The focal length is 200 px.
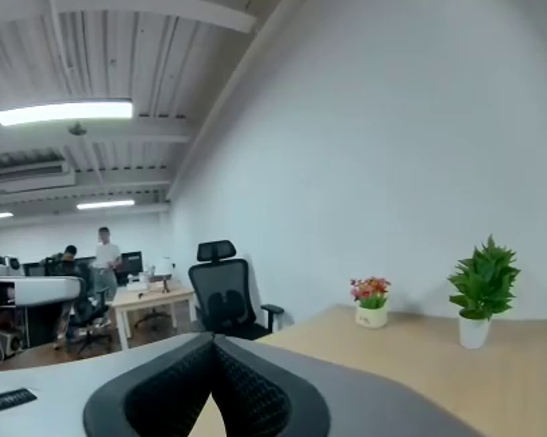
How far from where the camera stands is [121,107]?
6.100ft

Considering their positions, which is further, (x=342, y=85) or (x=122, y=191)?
(x=122, y=191)

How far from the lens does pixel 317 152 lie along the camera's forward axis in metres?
1.710

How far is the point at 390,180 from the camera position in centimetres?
128.8

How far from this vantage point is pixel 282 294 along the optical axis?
2090mm

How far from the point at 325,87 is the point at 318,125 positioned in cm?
30.7

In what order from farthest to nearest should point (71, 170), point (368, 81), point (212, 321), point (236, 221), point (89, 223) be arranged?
point (89, 223) → point (71, 170) → point (236, 221) → point (212, 321) → point (368, 81)

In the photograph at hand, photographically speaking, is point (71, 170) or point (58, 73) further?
point (71, 170)

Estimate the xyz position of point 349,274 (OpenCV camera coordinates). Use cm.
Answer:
(57.0, 39.6, 151.6)

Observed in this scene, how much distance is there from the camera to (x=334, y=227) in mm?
1620

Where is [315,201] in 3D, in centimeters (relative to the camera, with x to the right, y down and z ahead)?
(35.0, -13.8, 175.2)

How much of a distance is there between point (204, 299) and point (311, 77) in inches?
90.47

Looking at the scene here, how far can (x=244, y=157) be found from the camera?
2535mm

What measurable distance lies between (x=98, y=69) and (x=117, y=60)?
1.025 ft

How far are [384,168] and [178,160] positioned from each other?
4.512m

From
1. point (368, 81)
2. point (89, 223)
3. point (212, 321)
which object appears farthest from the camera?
point (89, 223)

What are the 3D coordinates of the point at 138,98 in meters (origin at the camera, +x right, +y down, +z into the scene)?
(-2.099, -2.116, 2.679)

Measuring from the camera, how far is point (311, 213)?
5.860ft

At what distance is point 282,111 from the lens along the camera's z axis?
1.961 metres

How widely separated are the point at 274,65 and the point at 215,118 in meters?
1.492

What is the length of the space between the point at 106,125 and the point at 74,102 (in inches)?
60.72

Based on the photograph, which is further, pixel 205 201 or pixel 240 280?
pixel 205 201

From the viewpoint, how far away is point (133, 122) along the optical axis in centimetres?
304.7
